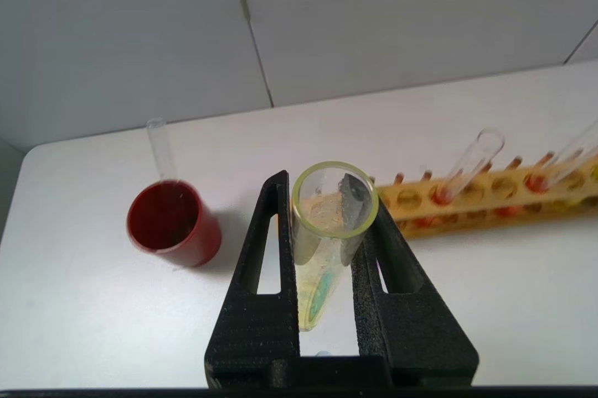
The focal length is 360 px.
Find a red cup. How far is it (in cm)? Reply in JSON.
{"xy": [171, 221], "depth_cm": 44.1}
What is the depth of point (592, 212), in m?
0.395
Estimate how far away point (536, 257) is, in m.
0.388
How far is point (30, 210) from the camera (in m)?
0.507
